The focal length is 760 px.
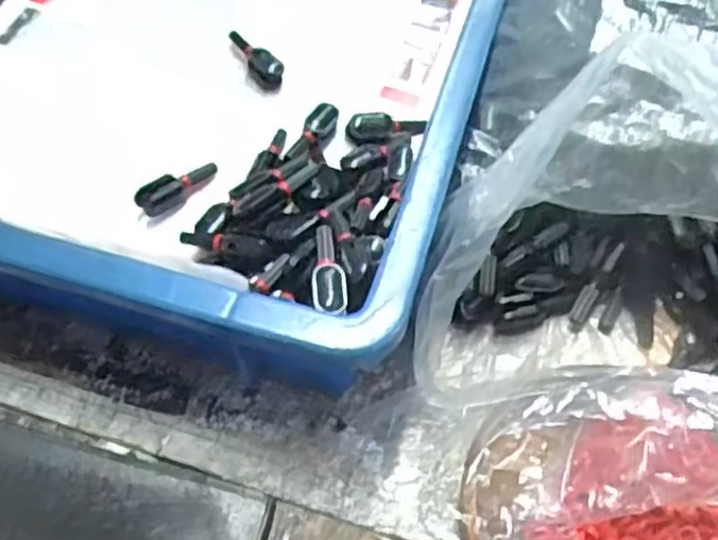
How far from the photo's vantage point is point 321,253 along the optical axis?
0.31m

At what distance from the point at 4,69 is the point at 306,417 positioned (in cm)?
25.4

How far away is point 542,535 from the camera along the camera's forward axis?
26.3 centimetres

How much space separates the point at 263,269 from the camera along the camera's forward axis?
32.1 cm

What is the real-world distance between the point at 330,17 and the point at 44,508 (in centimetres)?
29.8

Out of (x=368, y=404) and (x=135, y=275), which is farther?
(x=368, y=404)

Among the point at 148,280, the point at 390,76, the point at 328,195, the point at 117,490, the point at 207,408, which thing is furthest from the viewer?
the point at 390,76

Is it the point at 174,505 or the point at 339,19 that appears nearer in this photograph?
the point at 174,505

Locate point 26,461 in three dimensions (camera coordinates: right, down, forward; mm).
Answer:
(-125, 72, 286)

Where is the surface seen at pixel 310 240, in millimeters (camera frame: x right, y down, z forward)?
(-20, -12, 315)

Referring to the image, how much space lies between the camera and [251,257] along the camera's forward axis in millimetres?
318

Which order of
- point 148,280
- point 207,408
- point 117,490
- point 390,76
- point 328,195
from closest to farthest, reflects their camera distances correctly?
1. point 148,280
2. point 117,490
3. point 207,408
4. point 328,195
5. point 390,76

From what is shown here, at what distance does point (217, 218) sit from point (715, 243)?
0.690ft

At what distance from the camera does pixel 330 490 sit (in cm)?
29.1

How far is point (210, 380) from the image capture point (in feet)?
1.03

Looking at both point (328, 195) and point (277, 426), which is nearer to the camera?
point (277, 426)

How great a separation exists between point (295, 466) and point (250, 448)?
0.064 feet

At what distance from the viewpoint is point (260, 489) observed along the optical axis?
290mm

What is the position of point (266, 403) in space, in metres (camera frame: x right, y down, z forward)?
(-0.038, 0.055, 0.313)

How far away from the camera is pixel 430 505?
0.947 ft

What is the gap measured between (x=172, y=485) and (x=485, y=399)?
0.405 feet

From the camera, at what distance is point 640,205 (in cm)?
30.6

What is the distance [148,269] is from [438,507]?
0.14 meters
